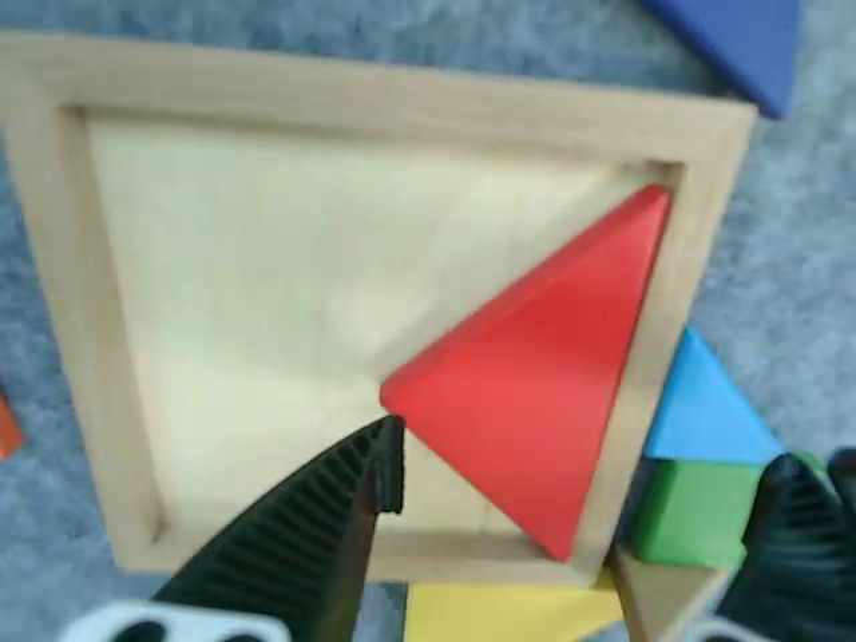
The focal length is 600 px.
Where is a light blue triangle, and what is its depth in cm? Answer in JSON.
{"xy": [705, 421], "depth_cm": 13.1}
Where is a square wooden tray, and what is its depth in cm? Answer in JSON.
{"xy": [260, 226], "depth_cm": 11.3}
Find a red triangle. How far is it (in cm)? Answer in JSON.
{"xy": [510, 395], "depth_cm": 12.4}
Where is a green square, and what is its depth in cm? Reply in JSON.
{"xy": [697, 508], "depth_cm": 14.4}
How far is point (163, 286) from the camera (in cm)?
11.7
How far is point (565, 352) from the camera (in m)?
0.120
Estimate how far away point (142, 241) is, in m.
0.113
